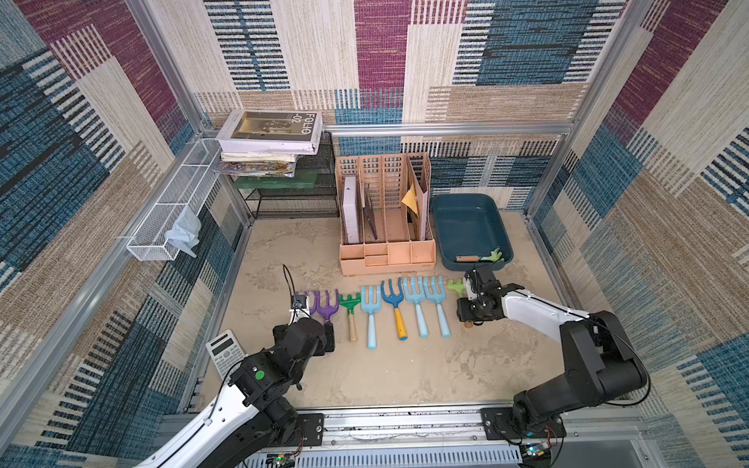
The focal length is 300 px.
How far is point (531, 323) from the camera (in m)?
0.585
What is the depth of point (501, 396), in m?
0.808
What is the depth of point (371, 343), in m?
0.876
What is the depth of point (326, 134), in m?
0.951
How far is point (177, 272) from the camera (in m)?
0.840
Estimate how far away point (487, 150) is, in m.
1.064
